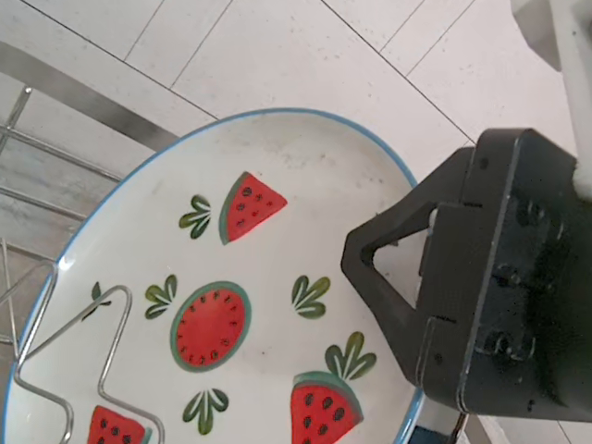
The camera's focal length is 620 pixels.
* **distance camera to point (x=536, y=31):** 191 millimeters
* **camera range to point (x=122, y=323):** 296 millimeters
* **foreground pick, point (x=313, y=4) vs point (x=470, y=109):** point (x=313, y=4)
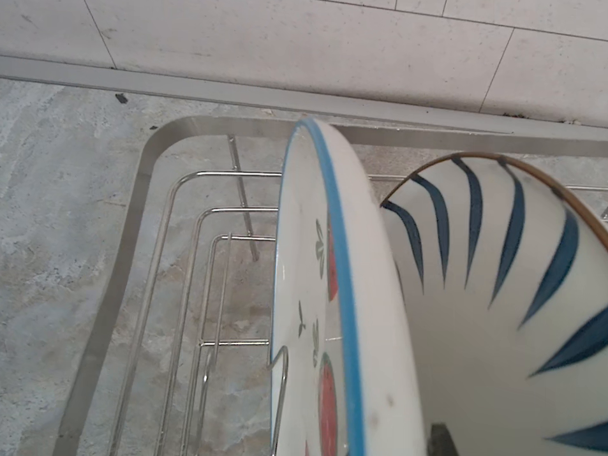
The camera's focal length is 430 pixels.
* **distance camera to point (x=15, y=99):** 379 millimeters
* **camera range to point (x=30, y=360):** 293 millimeters
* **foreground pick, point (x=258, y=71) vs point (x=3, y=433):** point (x=3, y=433)
